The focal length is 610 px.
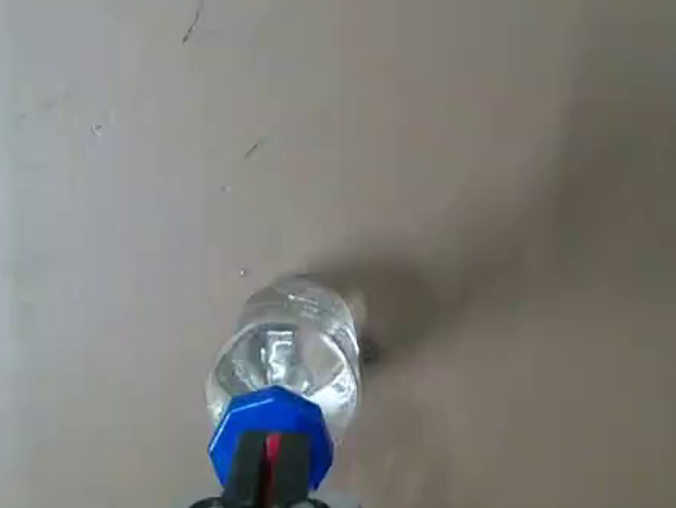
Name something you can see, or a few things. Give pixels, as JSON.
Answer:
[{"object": "blue collar", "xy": [268, 427]}]

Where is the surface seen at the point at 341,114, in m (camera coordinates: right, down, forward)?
(0.001, -0.059, 0.257)

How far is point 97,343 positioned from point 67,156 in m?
0.09

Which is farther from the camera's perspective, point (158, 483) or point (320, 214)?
point (158, 483)

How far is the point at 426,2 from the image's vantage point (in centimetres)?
24.8

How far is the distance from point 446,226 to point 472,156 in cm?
3.2

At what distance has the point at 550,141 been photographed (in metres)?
0.26

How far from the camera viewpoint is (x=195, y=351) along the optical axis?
0.28 m

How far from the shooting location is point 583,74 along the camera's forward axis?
0.836 feet

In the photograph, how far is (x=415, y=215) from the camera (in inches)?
10.49

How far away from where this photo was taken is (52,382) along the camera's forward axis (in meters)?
0.28

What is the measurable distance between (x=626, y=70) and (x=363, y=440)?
7.88 inches

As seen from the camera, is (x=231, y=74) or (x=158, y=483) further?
(x=158, y=483)

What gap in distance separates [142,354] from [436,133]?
0.549 feet

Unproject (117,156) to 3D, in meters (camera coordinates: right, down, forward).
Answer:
(-0.097, -0.043, 0.259)

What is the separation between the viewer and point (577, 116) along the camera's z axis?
258mm

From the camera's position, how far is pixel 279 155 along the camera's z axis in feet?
0.85
